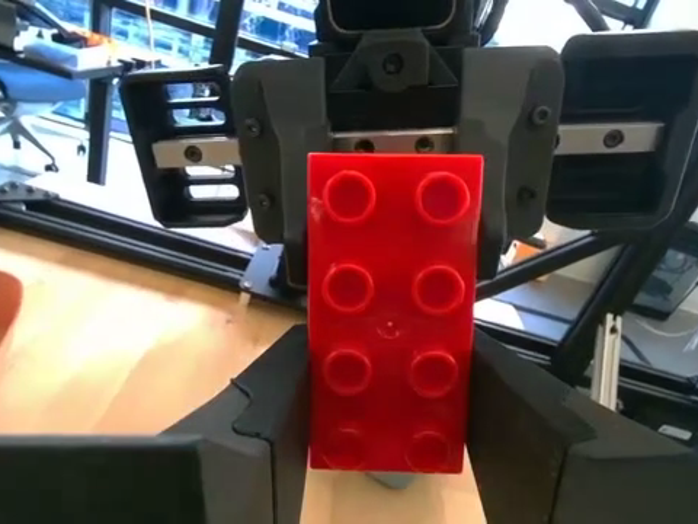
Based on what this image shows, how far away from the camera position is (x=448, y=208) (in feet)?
0.283

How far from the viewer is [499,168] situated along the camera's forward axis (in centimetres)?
12.4

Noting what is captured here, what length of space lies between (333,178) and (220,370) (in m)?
0.398

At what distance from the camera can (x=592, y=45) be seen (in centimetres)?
14.6

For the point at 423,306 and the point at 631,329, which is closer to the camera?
the point at 423,306

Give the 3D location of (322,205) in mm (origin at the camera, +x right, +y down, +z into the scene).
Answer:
(-5, -10, 88)

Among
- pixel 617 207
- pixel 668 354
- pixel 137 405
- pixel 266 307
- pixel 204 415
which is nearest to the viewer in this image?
pixel 204 415

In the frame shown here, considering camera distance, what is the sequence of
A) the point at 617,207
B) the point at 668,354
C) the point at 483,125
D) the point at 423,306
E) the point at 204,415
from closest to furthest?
the point at 204,415, the point at 423,306, the point at 483,125, the point at 617,207, the point at 668,354

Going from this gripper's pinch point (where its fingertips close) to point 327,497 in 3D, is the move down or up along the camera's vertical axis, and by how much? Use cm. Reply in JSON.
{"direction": "down", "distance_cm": 16.2}

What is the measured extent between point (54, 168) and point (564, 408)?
3.124 metres

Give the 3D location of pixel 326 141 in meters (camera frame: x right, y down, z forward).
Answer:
(-0.007, -0.036, 0.143)

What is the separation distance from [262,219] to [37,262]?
46.1 cm

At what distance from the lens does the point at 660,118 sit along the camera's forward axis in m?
0.154

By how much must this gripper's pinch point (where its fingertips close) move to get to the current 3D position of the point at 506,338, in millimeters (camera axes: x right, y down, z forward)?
(203, 83, 524)

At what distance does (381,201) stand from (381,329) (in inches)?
0.95

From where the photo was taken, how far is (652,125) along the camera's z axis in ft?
0.506

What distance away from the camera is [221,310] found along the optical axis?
1.733 feet

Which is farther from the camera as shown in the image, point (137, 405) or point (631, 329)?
point (631, 329)

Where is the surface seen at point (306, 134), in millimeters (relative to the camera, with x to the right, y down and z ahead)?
(-13, -39, 143)

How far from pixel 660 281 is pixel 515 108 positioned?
3.530m

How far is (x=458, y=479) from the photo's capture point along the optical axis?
417mm

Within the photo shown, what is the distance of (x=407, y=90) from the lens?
16.1cm

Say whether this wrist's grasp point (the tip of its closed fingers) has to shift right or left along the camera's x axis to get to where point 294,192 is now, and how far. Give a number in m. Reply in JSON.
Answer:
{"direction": "left", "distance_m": 0.026}

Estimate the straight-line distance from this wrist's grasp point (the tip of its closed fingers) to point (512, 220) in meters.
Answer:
0.073

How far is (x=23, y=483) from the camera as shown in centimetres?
3.5

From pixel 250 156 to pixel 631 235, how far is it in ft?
1.637

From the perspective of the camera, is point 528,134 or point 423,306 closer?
point 423,306
